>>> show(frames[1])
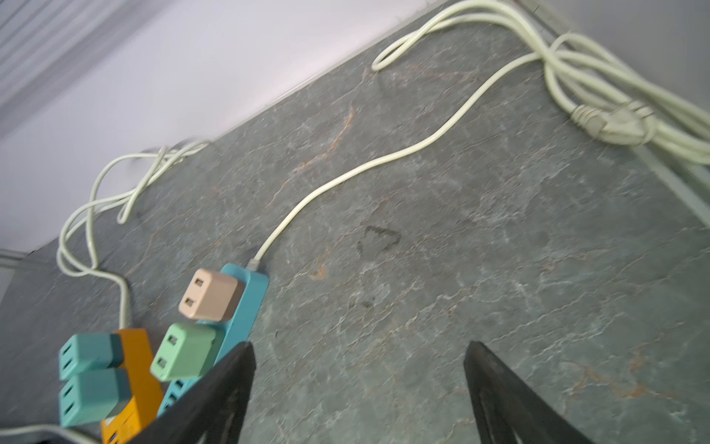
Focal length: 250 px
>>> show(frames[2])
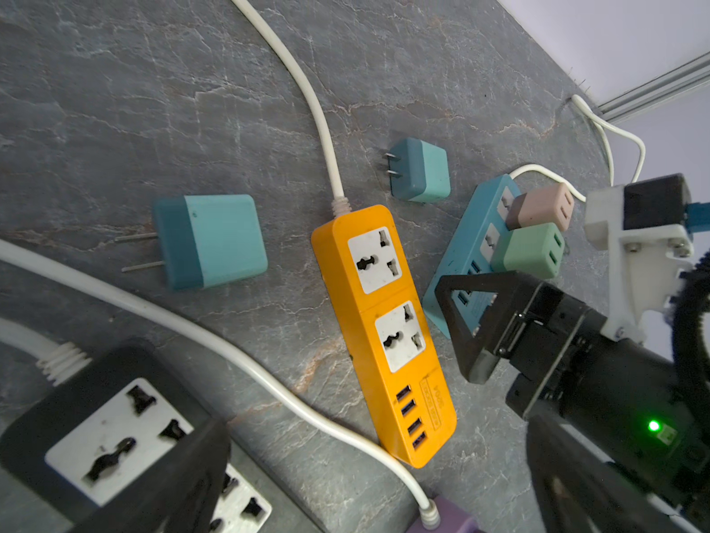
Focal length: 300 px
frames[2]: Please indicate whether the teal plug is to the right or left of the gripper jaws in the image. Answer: left
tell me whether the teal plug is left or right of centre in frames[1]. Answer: left
